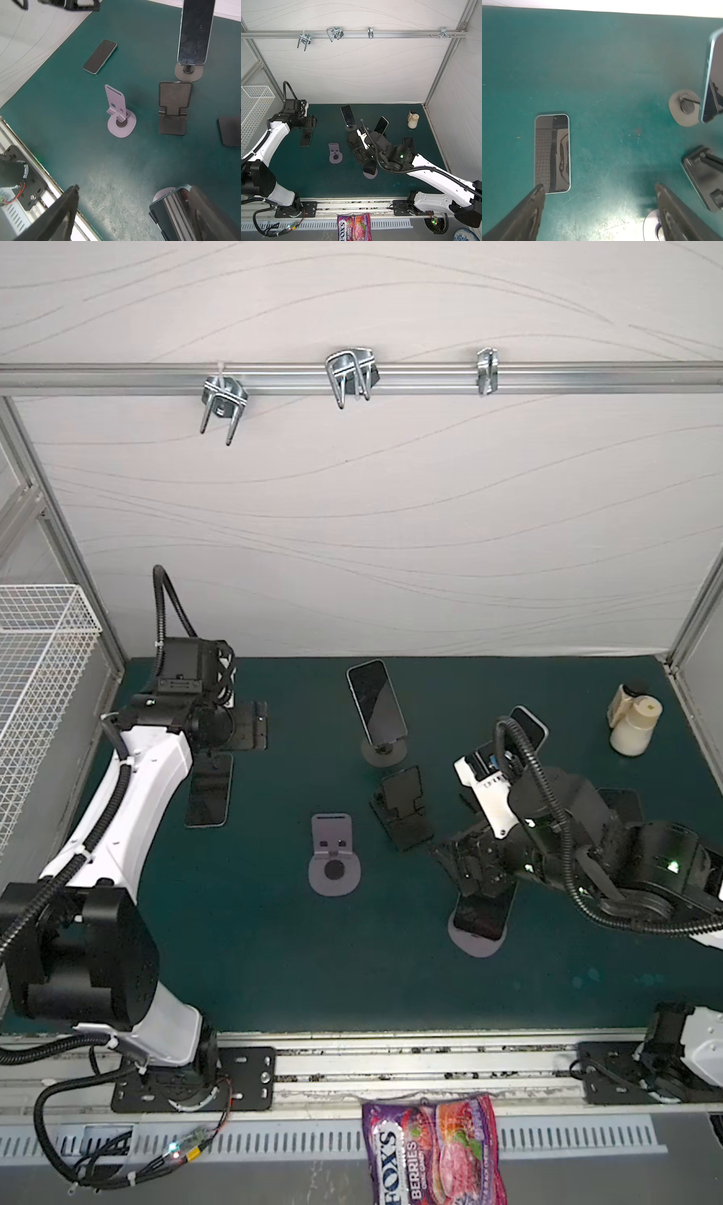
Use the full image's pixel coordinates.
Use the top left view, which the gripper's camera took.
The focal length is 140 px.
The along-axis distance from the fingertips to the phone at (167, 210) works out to 6.4cm.
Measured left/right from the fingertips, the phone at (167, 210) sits 5.4cm right.
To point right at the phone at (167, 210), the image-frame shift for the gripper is down.
